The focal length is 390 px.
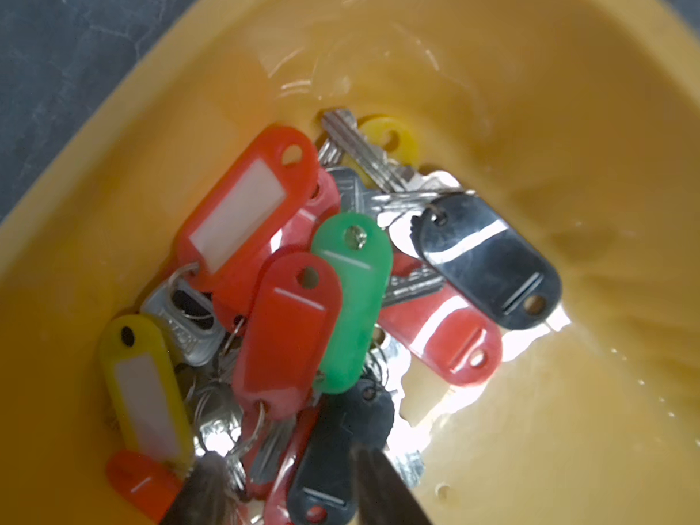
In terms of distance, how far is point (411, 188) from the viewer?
0.116 metres

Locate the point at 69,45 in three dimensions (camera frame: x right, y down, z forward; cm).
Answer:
(-9.1, -6.6, 11.0)

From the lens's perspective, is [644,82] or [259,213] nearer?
[644,82]

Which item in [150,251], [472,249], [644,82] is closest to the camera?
[644,82]

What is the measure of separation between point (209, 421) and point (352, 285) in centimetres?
5.9

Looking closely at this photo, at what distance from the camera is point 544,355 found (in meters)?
0.132

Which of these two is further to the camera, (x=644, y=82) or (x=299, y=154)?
(x=299, y=154)

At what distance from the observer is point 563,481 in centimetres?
13.8

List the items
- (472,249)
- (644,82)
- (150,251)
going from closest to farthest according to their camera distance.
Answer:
(644,82) < (150,251) < (472,249)

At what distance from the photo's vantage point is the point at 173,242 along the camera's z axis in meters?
0.102

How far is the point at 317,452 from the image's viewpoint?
11.3cm

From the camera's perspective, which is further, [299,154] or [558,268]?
[558,268]

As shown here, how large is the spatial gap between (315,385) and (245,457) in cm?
3.2

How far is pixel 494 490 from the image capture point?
136mm

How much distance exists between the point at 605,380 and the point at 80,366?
0.158m

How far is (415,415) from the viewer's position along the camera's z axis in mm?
130

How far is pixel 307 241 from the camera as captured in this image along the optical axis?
105mm

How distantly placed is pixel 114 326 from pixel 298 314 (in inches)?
2.21

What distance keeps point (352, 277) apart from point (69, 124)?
0.339ft

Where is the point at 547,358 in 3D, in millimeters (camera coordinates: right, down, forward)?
(60, 28, 132)

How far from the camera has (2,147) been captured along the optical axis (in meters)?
0.111

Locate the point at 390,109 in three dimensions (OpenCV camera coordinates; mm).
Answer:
(10, -39, 107)

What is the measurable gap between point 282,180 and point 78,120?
0.252ft
